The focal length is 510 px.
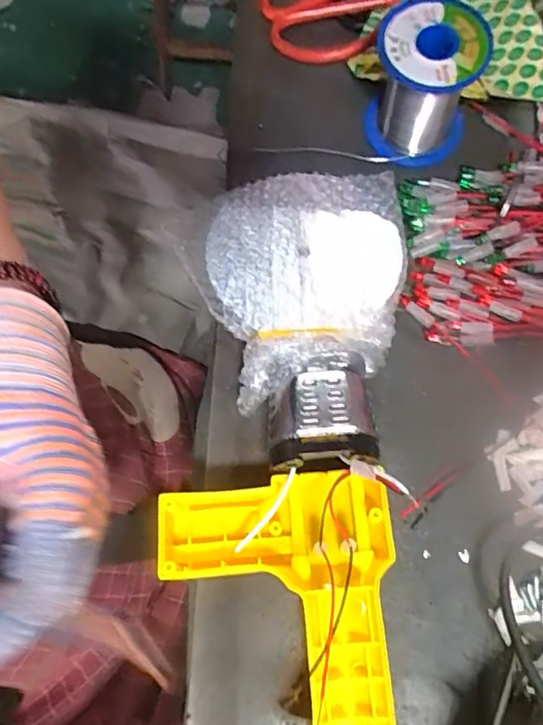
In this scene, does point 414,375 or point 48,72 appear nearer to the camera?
point 414,375

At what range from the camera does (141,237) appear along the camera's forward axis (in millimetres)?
1245

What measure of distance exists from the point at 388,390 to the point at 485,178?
6.15 inches

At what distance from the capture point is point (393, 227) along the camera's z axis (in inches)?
12.55

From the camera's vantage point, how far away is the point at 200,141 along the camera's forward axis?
129.9cm

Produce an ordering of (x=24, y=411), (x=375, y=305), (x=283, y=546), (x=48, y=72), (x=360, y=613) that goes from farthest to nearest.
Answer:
(x=48, y=72) > (x=375, y=305) > (x=283, y=546) > (x=360, y=613) > (x=24, y=411)

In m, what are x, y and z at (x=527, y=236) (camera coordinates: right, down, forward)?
(0.160, -0.075, 0.316)

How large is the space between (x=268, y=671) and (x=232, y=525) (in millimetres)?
80

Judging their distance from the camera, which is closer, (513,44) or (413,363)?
(413,363)

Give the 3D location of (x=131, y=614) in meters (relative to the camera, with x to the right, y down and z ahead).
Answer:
(-0.100, 0.185, 0.358)

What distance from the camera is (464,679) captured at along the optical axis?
0.813ft

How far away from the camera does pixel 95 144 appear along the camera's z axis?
53.33 inches

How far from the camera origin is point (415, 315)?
12.32 inches

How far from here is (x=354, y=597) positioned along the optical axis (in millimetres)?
241

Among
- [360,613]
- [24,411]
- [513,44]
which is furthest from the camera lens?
[513,44]

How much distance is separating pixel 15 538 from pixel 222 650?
0.458 feet

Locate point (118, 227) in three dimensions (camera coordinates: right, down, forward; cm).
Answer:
(-34.6, -29.9, 125.9)

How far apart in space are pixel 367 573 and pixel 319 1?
39.5 cm

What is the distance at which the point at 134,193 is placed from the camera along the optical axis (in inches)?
51.85

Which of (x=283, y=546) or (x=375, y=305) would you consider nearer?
(x=283, y=546)

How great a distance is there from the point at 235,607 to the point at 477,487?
0.500ft

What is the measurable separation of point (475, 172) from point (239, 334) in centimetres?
19.1

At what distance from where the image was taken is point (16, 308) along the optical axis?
23.4 centimetres
